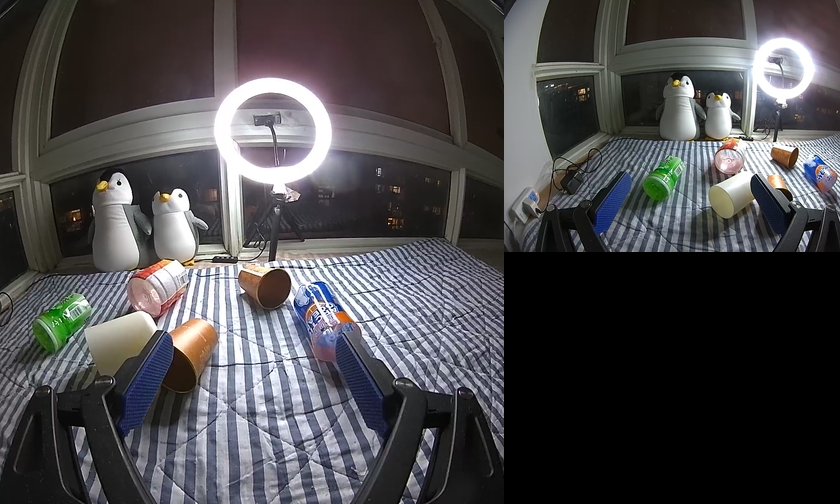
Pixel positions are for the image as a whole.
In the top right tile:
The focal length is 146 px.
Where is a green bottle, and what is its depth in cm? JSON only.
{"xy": [664, 177], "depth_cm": 30.1}
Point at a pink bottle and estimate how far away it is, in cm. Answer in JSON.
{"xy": [730, 159], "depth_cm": 38.5}
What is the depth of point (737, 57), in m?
0.56
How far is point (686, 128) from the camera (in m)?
0.60
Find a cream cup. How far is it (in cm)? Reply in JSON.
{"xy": [732, 194], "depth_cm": 23.5}
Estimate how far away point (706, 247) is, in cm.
18.9
